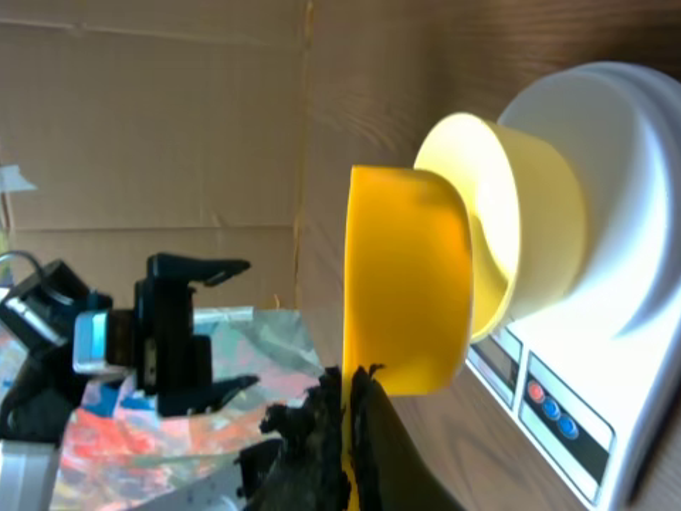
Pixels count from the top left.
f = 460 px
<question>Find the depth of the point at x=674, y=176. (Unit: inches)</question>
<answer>approx. 7in</answer>
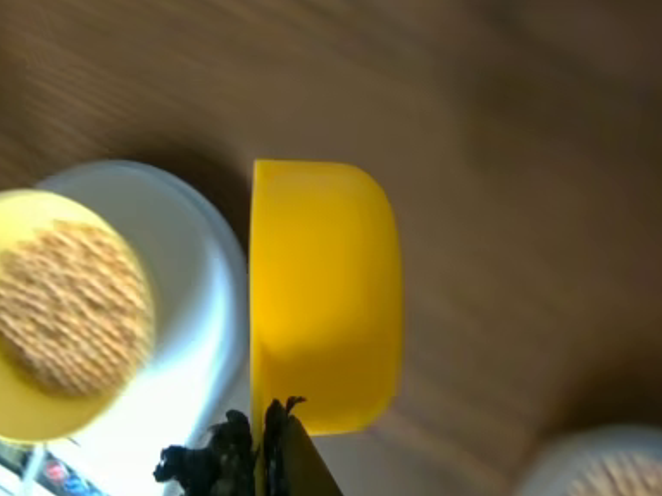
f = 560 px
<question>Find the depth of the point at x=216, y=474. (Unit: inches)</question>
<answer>approx. 3in</answer>
